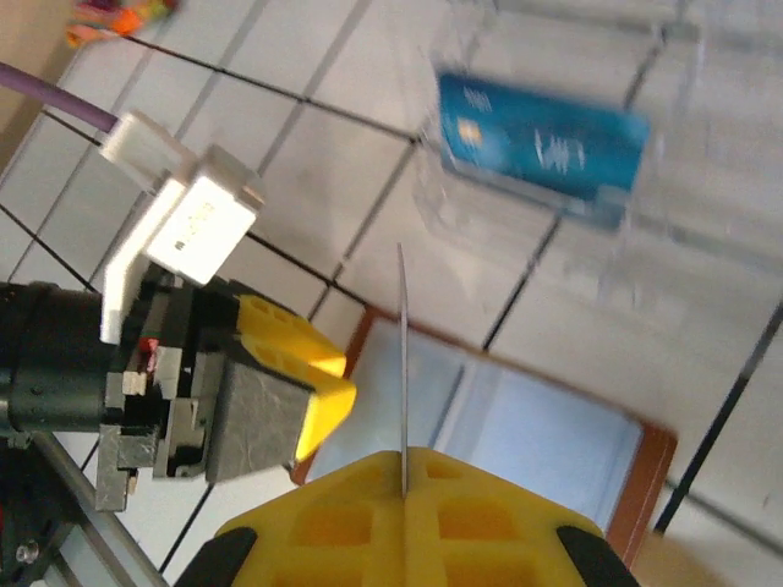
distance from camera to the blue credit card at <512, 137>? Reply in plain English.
I'd say 8.0 inches.
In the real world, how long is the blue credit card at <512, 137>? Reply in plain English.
My estimate is 3.5 inches.
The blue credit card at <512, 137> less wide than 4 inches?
yep
